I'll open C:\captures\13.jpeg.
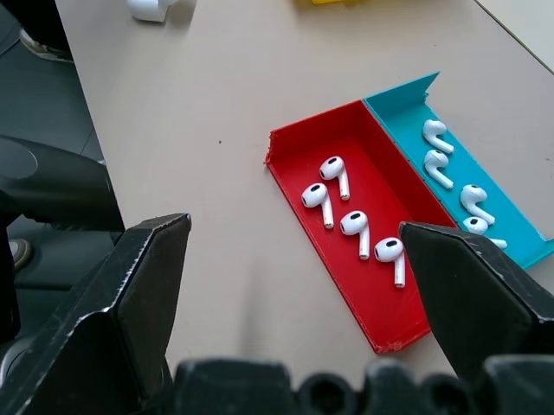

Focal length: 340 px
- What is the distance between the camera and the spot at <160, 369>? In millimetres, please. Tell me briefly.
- The depth at the spot at <160, 369> is 74 millimetres.
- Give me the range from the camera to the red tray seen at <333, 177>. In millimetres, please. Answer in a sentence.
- From the look of it, the red tray seen at <333, 177> is 238 millimetres from the camera.
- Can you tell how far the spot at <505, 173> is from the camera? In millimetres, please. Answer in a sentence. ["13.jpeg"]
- The spot at <505, 173> lies at roughly 256 millimetres from the camera.
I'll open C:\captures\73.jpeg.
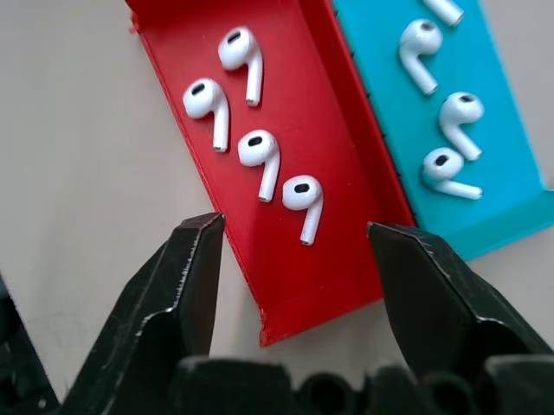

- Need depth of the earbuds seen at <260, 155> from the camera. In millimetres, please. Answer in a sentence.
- The earbuds seen at <260, 155> lie at roughly 143 millimetres from the camera.
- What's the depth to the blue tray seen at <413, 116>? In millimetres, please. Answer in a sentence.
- The distance between the lens and the blue tray seen at <413, 116> is 153 millimetres.
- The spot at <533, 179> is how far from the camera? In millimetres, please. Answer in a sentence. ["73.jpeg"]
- The camera is separated from the spot at <533, 179> by 157 millimetres.
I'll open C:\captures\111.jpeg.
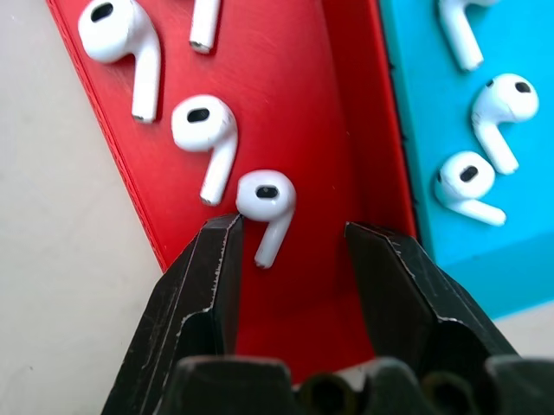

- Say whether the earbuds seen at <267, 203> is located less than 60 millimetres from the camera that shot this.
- No.
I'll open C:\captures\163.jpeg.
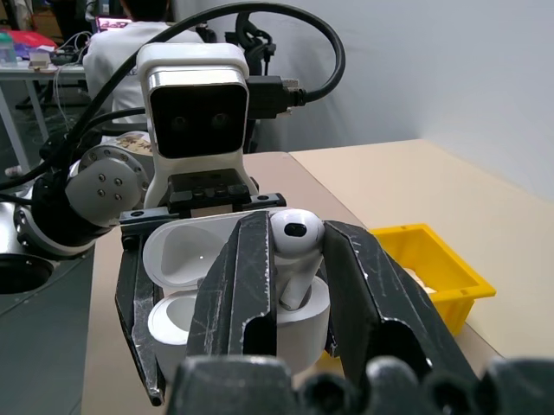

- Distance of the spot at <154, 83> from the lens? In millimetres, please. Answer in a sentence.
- In this image, the depth of the spot at <154, 83> is roughly 125 millimetres.
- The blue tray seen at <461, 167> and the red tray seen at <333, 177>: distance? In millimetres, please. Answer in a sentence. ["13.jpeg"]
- The distance separating the blue tray seen at <461, 167> and the red tray seen at <333, 177> is roughly 102 millimetres.
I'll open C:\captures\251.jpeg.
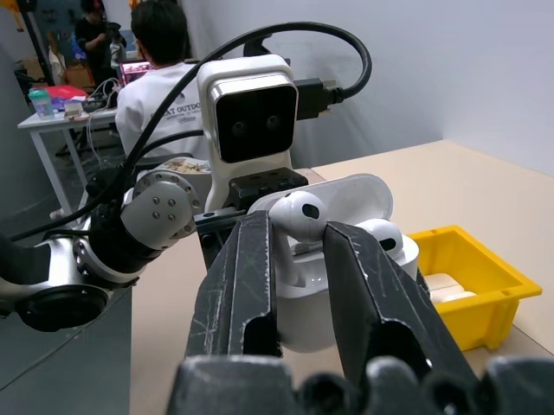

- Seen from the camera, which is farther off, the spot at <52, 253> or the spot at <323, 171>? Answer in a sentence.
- Ranking the spot at <52, 253> and the spot at <323, 171> by depth, the farther comes out as the spot at <323, 171>.
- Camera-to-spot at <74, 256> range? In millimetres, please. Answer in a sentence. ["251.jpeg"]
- From the lens, the spot at <74, 256> is about 291 millimetres away.
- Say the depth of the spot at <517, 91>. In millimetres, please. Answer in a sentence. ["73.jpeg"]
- The camera is separated from the spot at <517, 91> by 155 millimetres.
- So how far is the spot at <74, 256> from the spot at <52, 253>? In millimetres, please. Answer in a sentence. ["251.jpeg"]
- The spot at <74, 256> and the spot at <52, 253> sit about 17 millimetres from each other.
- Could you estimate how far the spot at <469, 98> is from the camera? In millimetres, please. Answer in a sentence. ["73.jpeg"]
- The spot at <469, 98> lies at roughly 148 millimetres from the camera.
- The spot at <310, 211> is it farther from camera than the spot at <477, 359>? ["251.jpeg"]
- No.
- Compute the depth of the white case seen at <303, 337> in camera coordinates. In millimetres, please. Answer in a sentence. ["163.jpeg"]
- The white case seen at <303, 337> appears at a camera distance of 103 millimetres.
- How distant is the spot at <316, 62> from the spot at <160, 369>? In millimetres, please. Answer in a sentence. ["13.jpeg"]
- The real-world distance between the spot at <160, 369> and the spot at <316, 62> is approximately 279 millimetres.
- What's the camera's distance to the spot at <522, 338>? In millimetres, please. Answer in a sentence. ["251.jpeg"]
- Relative to the camera, the spot at <522, 338> sits at a depth of 328 millimetres.
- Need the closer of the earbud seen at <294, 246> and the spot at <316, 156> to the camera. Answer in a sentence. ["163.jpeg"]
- Measured from the camera, the closer of the earbud seen at <294, 246> and the spot at <316, 156> is the earbud seen at <294, 246>.
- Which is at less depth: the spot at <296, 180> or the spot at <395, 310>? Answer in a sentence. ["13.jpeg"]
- Comparing the spot at <296, 180> with the spot at <395, 310>, the nearer to the camera is the spot at <395, 310>.
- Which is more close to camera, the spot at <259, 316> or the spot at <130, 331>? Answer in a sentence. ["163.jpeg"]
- In the depth comparison of the spot at <259, 316> and the spot at <130, 331>, the closer one is the spot at <259, 316>.
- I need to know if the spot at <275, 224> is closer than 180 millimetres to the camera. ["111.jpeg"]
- Yes.
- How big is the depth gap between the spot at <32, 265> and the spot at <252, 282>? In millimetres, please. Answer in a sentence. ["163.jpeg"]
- Measured from the camera, the spot at <32, 265> sits behind the spot at <252, 282> by 214 millimetres.
